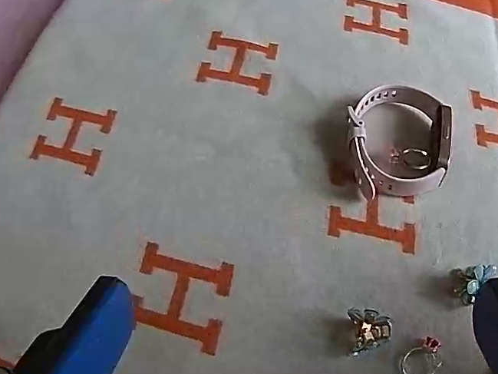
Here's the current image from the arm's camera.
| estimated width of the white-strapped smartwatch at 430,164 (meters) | 0.054 |
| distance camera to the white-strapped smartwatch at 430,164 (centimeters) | 25.3 |
